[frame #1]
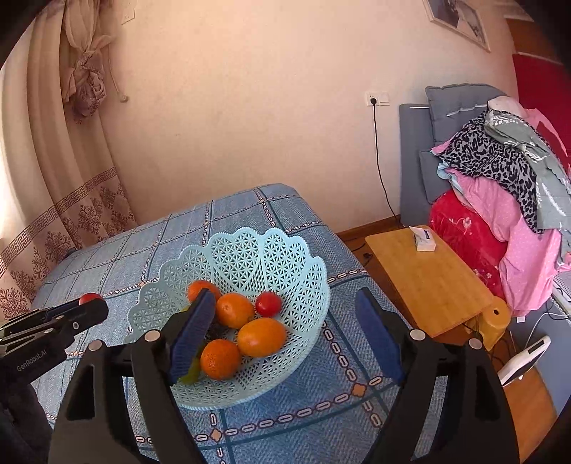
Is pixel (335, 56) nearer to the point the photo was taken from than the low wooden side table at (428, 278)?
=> No
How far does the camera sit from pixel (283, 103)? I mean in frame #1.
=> ~98.6 centimeters
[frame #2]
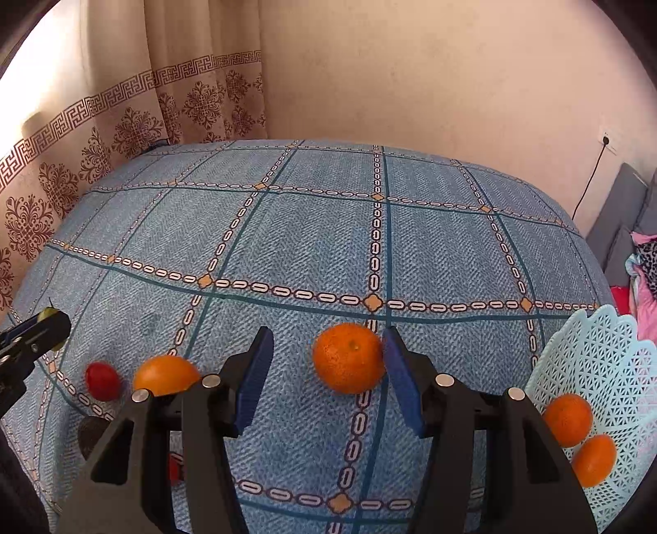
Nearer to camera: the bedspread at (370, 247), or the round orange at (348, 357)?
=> The round orange
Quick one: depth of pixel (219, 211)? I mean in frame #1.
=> ~47.3 centimeters
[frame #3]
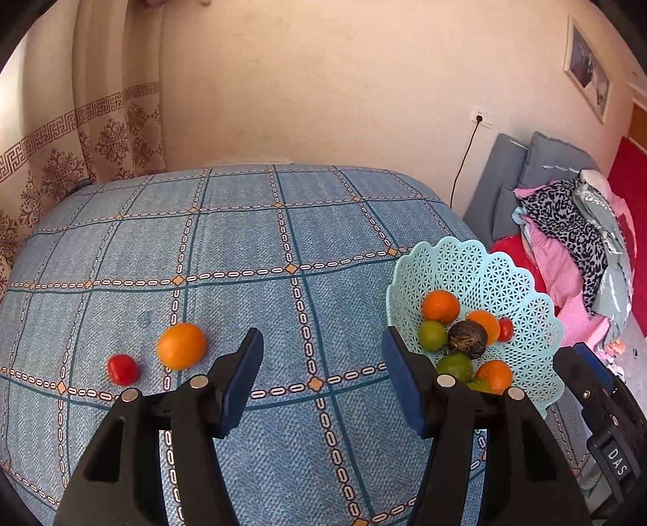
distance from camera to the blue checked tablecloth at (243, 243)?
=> ~28.9 centimeters
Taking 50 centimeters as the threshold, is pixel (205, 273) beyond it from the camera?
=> No
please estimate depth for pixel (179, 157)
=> ~91.3 centimeters
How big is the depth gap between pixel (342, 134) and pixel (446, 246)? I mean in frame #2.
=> ~69.8 centimeters
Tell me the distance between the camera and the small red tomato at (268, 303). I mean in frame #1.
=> ~20.7 centimeters
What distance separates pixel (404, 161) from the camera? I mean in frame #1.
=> ~121.7 centimeters
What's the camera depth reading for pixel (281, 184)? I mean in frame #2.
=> ~26.5 centimeters
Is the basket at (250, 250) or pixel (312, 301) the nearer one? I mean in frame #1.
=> Pixel (312, 301)
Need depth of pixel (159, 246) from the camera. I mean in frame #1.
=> ~40.7 centimeters
